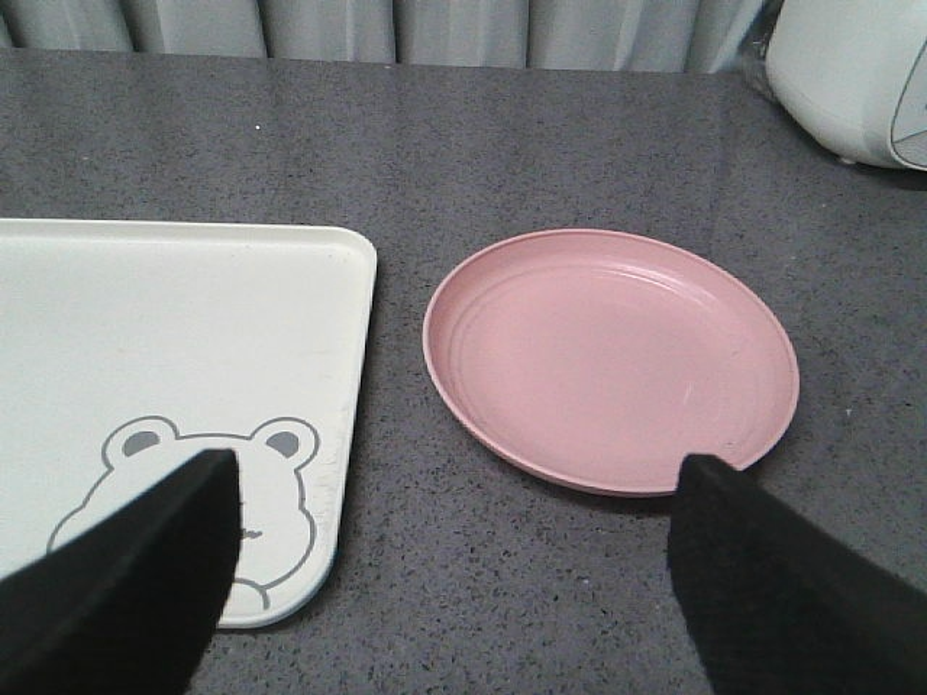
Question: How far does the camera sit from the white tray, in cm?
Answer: It's roughly 40.7 cm from the lens.

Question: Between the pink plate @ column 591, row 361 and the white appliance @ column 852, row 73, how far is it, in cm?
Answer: I get 32.1 cm.

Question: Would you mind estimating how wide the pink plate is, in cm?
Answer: That'd be about 19.4 cm.

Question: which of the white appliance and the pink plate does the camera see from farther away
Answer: Probably the white appliance.

